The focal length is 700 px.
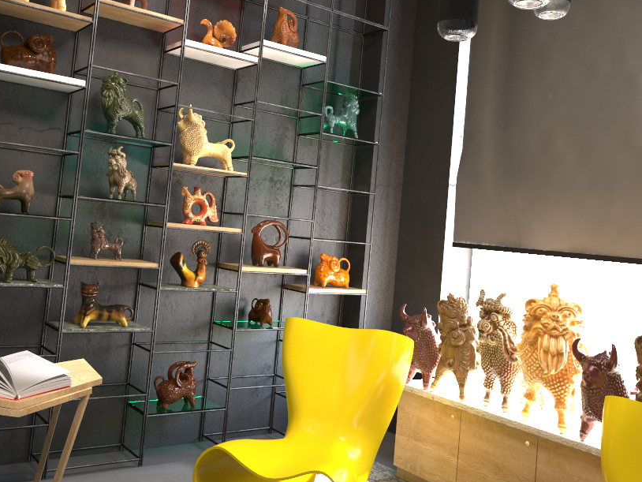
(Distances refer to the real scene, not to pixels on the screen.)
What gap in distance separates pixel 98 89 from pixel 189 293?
1295mm

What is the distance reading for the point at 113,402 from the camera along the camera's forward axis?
396cm

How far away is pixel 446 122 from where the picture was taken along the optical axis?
464 centimetres

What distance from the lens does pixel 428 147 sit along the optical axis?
4.75m

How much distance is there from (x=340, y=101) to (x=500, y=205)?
1327 mm

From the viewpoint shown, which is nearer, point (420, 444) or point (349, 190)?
point (420, 444)

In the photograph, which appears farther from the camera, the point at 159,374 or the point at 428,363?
the point at 159,374

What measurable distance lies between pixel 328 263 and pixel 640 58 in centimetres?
219

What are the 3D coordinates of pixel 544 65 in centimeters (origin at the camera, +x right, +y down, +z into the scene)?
(130, -102, 402)

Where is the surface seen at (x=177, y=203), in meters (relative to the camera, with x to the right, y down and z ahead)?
(-0.85, -0.22, 4.10)

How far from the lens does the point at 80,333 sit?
354cm

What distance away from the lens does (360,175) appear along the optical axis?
4846 millimetres

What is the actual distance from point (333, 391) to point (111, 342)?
1.36m

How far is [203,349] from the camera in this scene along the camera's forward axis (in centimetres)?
428

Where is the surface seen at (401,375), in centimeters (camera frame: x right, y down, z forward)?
(38, 62, 332)

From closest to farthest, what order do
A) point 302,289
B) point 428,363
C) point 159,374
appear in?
point 428,363 < point 159,374 < point 302,289

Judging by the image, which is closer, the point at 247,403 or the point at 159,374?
the point at 159,374

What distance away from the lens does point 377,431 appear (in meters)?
3.29

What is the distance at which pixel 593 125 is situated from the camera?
149 inches

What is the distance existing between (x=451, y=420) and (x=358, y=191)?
159 centimetres

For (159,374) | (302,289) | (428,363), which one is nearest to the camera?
(428,363)

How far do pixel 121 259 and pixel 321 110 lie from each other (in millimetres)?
1737

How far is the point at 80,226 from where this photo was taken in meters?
3.77
